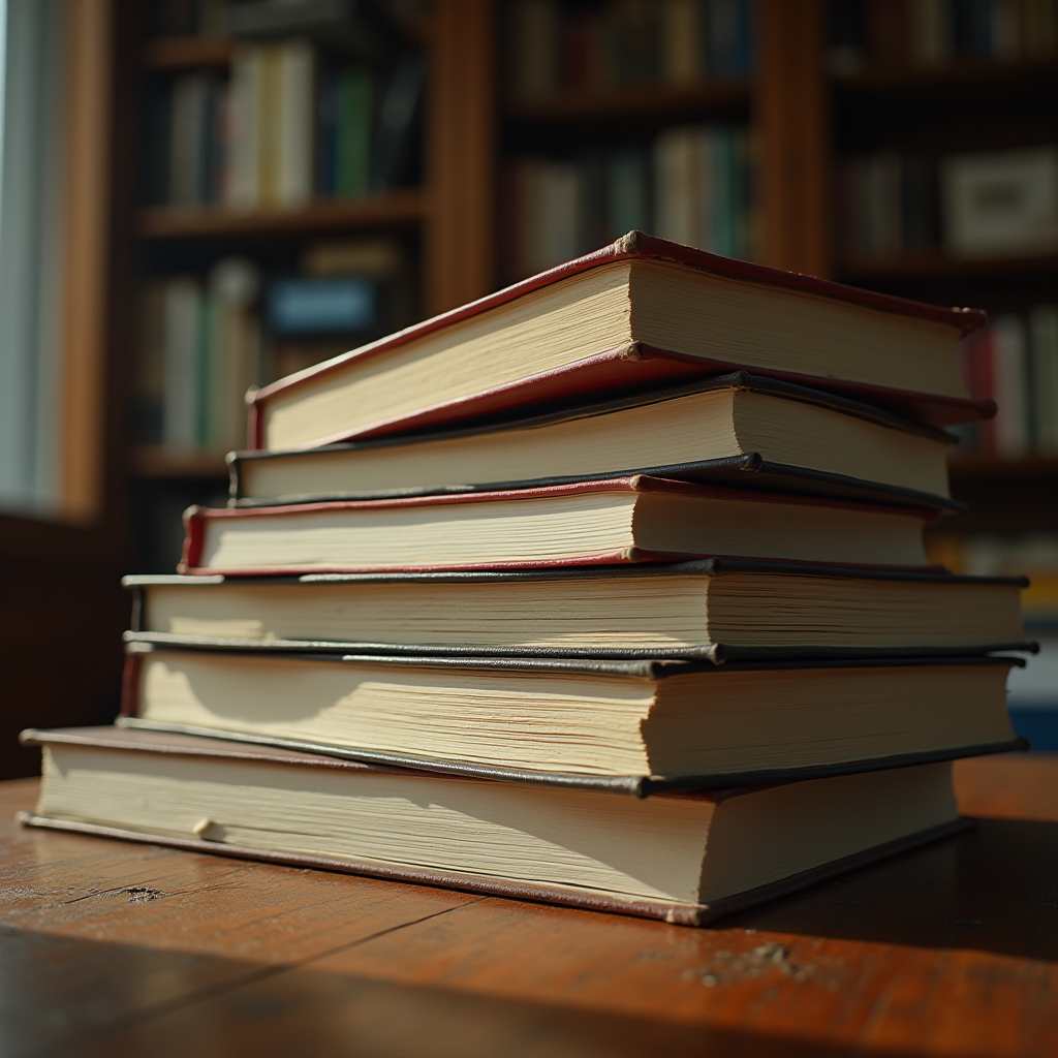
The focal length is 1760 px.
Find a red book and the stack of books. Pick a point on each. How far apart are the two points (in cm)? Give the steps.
Red book: at (549, 528), depth ~ 48.3 cm
Stack of books: at (573, 602), depth ~ 47.1 cm
Difference across the image ~ 2.1 cm
Depth difference = 48.3 - 47.1 = 1.2 cm
Distance = sqrt(difference across the image**2 + depth difference**2) = sqrt(2.1**2 + 1.2**2) = 2.4 cm
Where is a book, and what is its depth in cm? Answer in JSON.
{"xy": [484, 823], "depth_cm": 47.2}
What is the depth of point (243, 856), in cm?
51.0
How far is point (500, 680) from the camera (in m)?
0.473
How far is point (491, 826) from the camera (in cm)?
47.1
